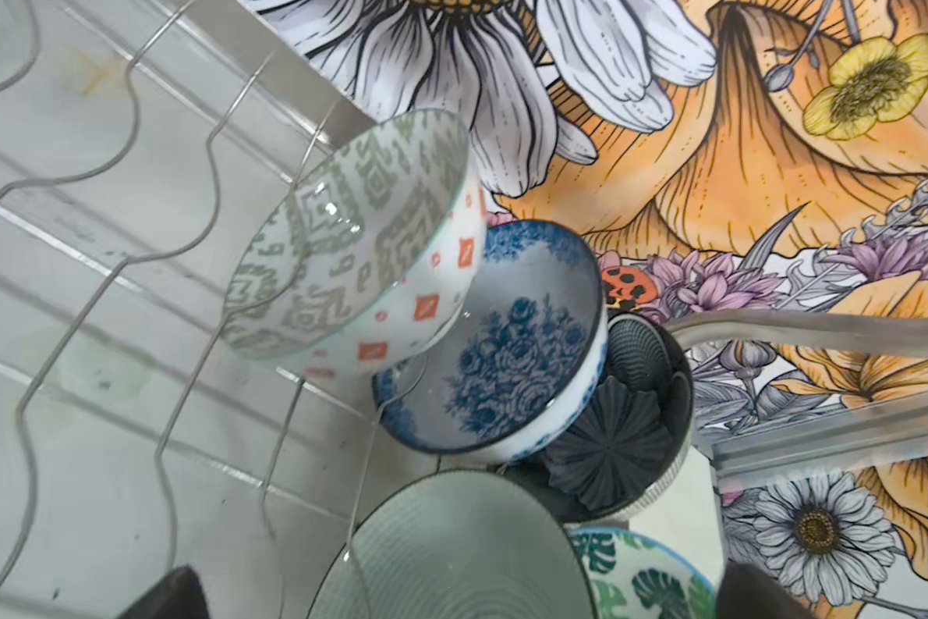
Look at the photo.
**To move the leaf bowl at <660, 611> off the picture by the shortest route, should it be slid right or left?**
right

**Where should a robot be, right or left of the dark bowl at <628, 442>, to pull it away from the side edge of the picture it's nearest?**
left

